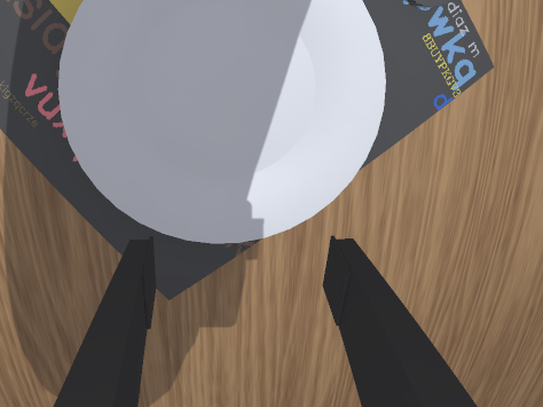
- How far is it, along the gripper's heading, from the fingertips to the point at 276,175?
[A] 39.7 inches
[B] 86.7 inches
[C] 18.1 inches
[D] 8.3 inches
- [D] 8.3 inches
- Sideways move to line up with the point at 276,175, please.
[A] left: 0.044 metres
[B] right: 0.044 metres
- [B] right: 0.044 metres
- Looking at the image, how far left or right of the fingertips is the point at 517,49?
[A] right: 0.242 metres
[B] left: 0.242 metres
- [A] right: 0.242 metres
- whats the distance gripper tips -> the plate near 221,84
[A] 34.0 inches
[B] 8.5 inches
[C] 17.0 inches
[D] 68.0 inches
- [B] 8.5 inches
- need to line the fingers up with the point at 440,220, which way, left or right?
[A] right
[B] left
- [A] right
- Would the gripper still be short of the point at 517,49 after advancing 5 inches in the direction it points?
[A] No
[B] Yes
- [B] Yes
